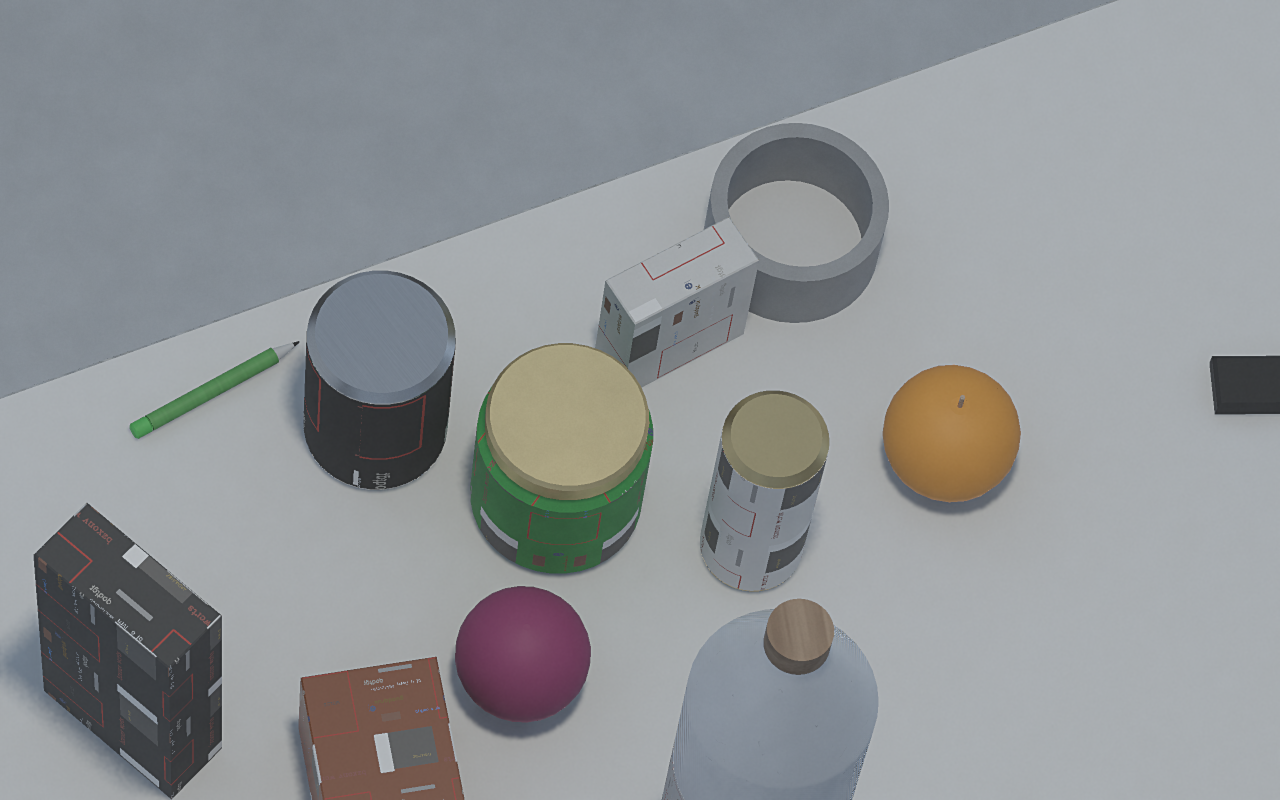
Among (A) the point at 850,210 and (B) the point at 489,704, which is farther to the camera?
(A) the point at 850,210

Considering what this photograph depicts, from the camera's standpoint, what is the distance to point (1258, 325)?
2.69m

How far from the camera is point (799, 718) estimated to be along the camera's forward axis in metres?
2.28

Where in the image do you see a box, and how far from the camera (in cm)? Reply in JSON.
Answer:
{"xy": [678, 303], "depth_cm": 257.6}

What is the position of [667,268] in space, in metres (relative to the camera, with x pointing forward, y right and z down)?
(2.581, 0.014, -0.067)

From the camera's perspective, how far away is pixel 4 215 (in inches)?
137.22

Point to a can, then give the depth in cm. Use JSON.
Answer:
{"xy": [763, 490], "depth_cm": 248.8}

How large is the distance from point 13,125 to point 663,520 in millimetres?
1035

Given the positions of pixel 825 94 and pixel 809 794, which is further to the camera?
pixel 825 94

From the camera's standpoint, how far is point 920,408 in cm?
258.6

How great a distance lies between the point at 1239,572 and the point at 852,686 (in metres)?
0.39

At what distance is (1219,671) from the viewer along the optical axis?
8.535 feet

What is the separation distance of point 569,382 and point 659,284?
8.0 cm

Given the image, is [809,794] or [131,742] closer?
[809,794]

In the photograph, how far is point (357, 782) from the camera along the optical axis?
2468mm

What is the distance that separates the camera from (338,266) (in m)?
3.49

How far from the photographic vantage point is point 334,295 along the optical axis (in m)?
2.53

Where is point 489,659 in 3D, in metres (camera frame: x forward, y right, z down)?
(2.510, -0.074, 0.128)
